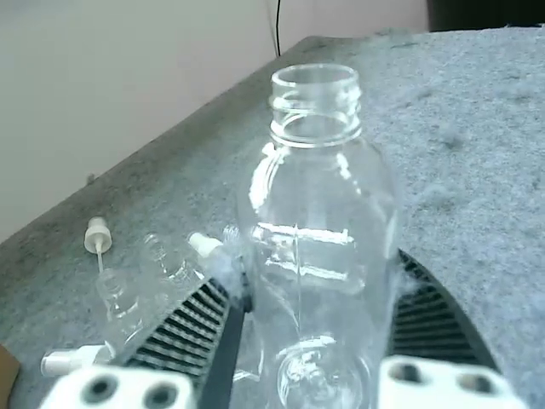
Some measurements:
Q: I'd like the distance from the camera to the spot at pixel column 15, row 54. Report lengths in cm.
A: Maybe 39.4 cm.
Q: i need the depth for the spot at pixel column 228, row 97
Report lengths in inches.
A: Around 23.0 in.
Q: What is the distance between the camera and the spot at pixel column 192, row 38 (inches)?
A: Maybe 21.6 in.
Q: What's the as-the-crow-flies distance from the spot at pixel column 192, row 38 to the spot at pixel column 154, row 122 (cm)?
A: They're about 13.3 cm apart.
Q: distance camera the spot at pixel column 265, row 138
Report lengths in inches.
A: Somewhere near 17.7 in.
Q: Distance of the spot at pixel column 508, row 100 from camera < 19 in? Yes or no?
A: Yes
